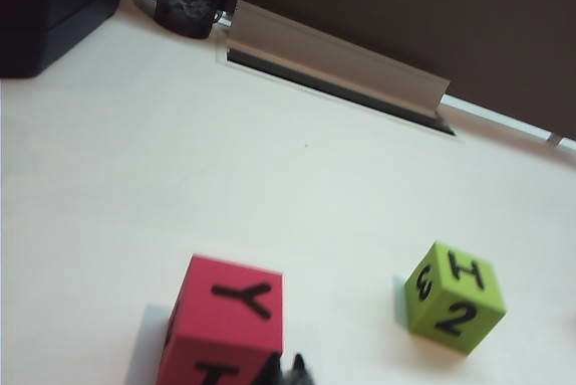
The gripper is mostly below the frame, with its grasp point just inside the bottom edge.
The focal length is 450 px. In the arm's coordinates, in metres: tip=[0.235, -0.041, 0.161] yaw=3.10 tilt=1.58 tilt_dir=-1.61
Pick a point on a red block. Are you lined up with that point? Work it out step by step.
Red block: pixel (226, 323)
Going straight down, the gripper lands: below the picture
Offset right in the picture ≈ -0.010 m
Offset up in the picture ≈ 0.093 m
Picture right, in the arm's axes = (cos(yaw), sin(yaw)) = (cos(3.10), sin(3.10)) = (-0.999, 0.042)
Picture up, in the arm's axes = (-sin(yaw), cos(yaw)) = (-0.042, -0.999)
Move = offset right * picture right + offset up * picture up = -0.010 * (-0.999, 0.042) + 0.093 * (-0.042, -0.999) = (0.006, -0.093) m
New position = tip + move = (0.235, -0.041) + (0.006, -0.093) = (0.241, -0.134) m
Distance to move = sqrt(0.006^2 + (-0.093)^2) = 0.093 m
Lined up (within 0.02 m)? 0.093 >= 0.02, so no
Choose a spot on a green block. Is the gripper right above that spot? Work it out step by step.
Green block: pixel (454, 298)
Going straight down, the gripper lands: below the picture
Offset right in the picture ≈ 0.135 m
Offset up in the picture ≈ 0.176 m
Picture right, in the arm's axes = (cos(yaw), sin(yaw)) = (cos(3.10), sin(3.10)) = (-0.999, 0.042)
Picture up, in the arm's axes = (-sin(yaw), cos(yaw)) = (-0.042, -0.999)
Move = offset right * picture right + offset up * picture up = 0.135 * (-0.999, 0.042) + 0.176 * (-0.042, -0.999) = (-0.142, -0.170) m
New position = tip + move = (0.235, -0.041) + (-0.142, -0.170) = (0.093, -0.211) m
Distance to move = sqrt((-0.142)^2 + (-0.170)^2) = 0.222 m
Lined up (within 0.02 m)? 0.222 >= 0.02, so no
